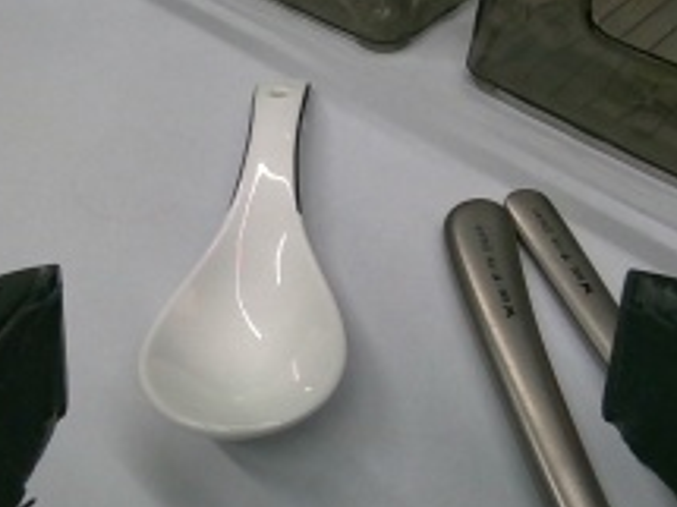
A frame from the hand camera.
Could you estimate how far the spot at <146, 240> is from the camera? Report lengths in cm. 18.0cm
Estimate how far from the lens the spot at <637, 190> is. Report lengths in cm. 19.4cm
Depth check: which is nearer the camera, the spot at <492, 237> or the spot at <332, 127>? The spot at <492, 237>
